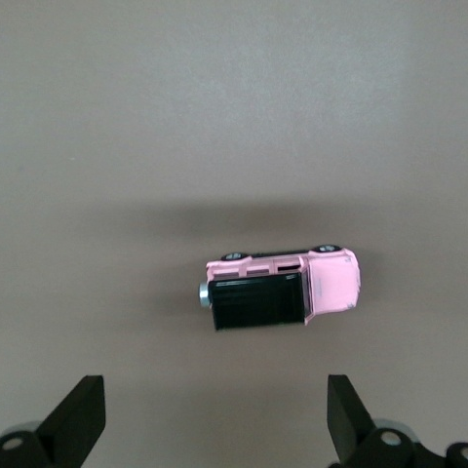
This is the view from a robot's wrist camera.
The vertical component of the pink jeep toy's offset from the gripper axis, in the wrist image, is 1 cm up.
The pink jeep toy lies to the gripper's right.
